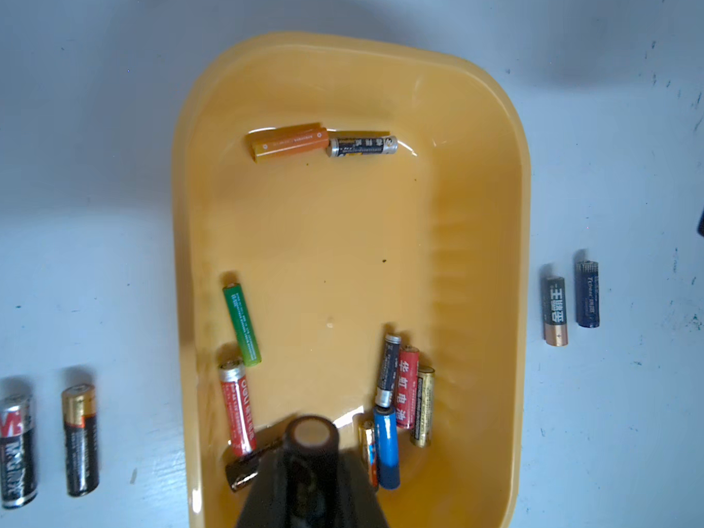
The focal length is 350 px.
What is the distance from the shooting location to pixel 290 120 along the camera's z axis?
18.7 centimetres

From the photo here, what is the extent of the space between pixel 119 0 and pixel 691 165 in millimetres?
447

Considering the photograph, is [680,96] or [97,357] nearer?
[97,357]

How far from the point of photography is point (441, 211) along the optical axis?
0.752 ft

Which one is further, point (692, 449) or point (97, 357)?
point (692, 449)

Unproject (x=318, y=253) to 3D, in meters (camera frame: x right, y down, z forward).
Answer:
(-0.021, -0.006, 0.205)

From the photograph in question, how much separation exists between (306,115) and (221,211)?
0.220 feet

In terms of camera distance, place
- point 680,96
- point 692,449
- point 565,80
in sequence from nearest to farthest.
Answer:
point 565,80
point 680,96
point 692,449

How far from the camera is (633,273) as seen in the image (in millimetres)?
321

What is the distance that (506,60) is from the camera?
0.25 meters

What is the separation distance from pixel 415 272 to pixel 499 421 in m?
0.09

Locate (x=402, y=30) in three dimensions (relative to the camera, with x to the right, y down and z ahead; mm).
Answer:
(30, -134, 220)

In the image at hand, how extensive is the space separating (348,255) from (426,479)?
14.4 cm

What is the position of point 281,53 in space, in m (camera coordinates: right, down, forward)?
(-0.028, -0.076, 0.132)

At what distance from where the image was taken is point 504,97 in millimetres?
172

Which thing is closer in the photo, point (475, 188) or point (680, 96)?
point (475, 188)

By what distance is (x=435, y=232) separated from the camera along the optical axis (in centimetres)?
23.3

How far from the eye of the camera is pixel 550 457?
0.30m

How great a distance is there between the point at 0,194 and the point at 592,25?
391mm

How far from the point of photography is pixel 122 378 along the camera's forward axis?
0.553 ft

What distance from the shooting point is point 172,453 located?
0.593 ft

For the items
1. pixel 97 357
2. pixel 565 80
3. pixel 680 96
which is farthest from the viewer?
pixel 680 96

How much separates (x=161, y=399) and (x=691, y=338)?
0.46 m
